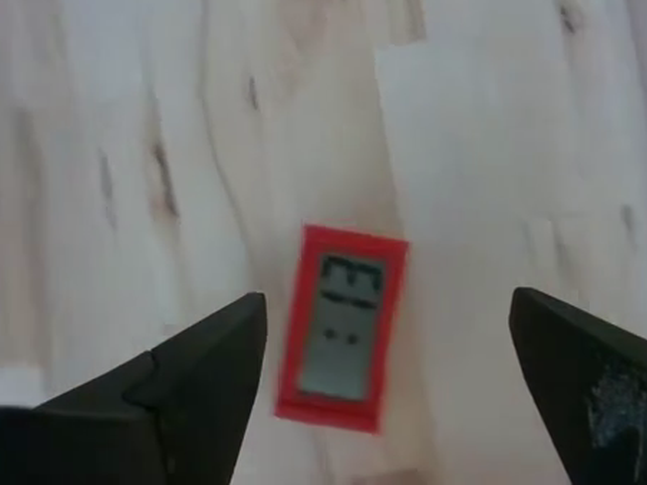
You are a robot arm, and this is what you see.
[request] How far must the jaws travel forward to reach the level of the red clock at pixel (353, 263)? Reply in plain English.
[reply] Along the tool axis, the red clock sits beyond the tool tip by 4.2 centimetres.
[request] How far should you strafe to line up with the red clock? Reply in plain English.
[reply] Compared with the fingertips, the red clock sits off to the side by 1.0 centimetres to the left.
